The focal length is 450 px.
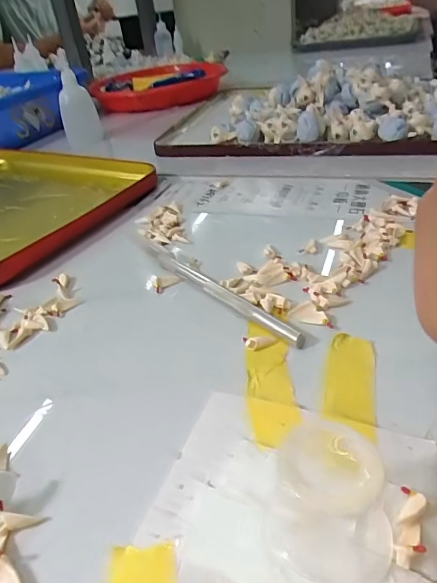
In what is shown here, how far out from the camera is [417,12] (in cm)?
116.1

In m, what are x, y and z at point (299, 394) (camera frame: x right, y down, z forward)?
(0.034, 0.043, 0.188)

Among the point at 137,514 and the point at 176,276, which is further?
the point at 176,276

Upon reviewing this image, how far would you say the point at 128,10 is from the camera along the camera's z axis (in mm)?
1401

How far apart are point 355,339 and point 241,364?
2.19 inches

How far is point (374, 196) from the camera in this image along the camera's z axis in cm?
33.6

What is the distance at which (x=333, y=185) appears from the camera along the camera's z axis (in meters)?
0.360

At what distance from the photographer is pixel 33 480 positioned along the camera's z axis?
0.170 m

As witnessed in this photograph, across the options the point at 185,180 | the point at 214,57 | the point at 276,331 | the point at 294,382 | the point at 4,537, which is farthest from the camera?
the point at 214,57

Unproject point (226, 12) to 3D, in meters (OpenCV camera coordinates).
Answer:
(0.019, -0.689, 1.104)

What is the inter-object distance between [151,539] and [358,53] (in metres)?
0.972

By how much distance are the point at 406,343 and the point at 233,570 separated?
0.414ft

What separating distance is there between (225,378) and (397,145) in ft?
0.949

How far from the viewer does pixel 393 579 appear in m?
0.125

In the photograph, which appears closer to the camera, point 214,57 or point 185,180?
point 185,180

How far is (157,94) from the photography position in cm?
63.2

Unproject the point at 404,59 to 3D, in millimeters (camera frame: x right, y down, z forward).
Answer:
(375, -468, 902)

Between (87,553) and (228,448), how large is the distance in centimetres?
5.8

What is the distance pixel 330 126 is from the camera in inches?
16.19

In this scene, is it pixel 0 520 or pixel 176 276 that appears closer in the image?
pixel 0 520

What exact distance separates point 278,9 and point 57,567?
3.635 ft

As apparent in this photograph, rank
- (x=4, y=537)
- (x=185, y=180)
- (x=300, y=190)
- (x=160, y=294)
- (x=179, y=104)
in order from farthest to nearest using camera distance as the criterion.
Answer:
1. (x=179, y=104)
2. (x=185, y=180)
3. (x=300, y=190)
4. (x=160, y=294)
5. (x=4, y=537)

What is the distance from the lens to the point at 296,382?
0.636 ft
